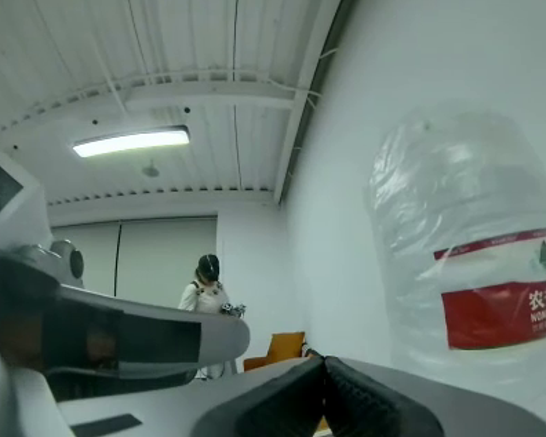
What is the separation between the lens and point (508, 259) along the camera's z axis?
10.2 centimetres

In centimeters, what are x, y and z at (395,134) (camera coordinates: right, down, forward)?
(15.1, -11.6, 23.6)

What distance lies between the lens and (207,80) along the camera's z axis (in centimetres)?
171.1

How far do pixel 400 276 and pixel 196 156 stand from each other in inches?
111.16

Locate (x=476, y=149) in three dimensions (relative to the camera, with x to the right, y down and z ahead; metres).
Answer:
(0.203, -0.084, 0.151)

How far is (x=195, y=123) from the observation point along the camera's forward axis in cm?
216.6

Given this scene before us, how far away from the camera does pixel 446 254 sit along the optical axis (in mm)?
148

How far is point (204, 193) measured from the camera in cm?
340.6

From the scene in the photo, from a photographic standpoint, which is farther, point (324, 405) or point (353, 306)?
point (353, 306)

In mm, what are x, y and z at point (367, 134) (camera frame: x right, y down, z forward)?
(405, -397, 865)

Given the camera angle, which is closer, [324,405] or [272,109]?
[324,405]

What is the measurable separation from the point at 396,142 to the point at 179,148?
106.22 inches

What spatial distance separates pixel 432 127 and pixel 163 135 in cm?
204.1

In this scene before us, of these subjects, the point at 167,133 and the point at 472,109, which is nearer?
the point at 472,109

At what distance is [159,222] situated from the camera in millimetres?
3397

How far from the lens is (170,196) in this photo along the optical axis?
3.382m

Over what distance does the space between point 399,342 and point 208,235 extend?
10.877 ft

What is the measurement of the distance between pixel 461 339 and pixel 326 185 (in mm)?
1354

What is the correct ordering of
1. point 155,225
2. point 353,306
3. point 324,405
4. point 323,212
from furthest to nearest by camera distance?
1. point 155,225
2. point 323,212
3. point 353,306
4. point 324,405

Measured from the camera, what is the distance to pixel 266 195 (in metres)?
3.438

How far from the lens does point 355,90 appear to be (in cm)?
100.2

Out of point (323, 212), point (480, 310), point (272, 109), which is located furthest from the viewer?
point (272, 109)

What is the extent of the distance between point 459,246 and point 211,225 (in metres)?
3.431
